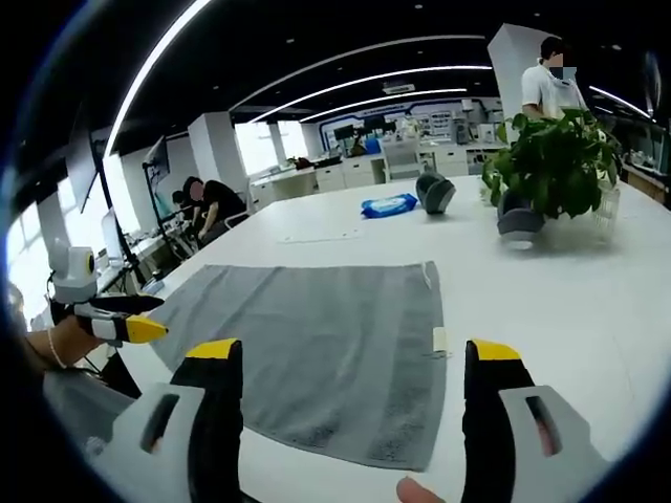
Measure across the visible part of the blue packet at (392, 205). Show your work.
Actual size ≈ 17.5 cm
Endpoints: (361, 211), (416, 201)
Apparent size = √((416 − 361)² + (211 − 201)²) = 56 px
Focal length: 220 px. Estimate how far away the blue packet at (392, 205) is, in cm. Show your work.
Depth = focal length × actual size / apparent size = 220 × 17.5 / 56 = 68.8 cm
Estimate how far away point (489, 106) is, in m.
4.323
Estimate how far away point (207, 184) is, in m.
1.958
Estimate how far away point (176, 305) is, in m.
0.441
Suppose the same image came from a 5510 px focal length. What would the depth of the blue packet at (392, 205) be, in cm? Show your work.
Depth = focal length × actual size / apparent size = 5510 × 17.5 / 56 = 1721.9 cm
